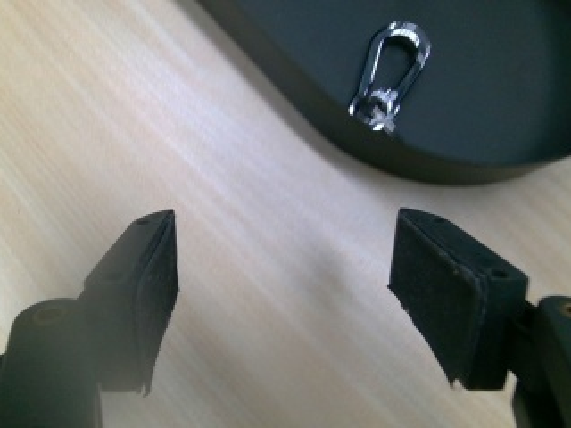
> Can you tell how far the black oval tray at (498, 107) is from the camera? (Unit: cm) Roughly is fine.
Roughly 16 centimetres
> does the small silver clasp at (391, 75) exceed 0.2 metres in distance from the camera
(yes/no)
No
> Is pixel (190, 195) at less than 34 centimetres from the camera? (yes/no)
Yes
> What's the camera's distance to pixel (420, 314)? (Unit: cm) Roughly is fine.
Roughly 9 centimetres
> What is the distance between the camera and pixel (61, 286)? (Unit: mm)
Roughly 139 millimetres
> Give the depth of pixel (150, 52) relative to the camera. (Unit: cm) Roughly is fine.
Roughly 16 centimetres
